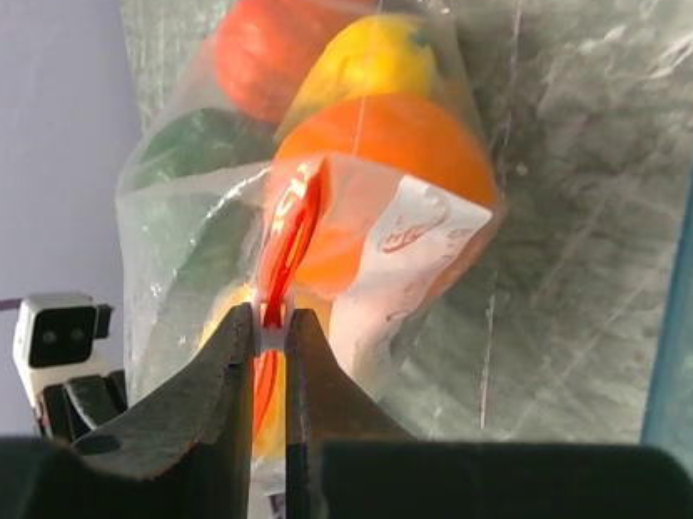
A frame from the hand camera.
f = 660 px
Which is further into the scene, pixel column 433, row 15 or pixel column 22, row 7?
Pixel column 22, row 7
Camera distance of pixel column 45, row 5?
About 616 mm
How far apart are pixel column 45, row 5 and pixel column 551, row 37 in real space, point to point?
About 556 mm
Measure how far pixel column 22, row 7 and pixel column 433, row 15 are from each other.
About 504 mm
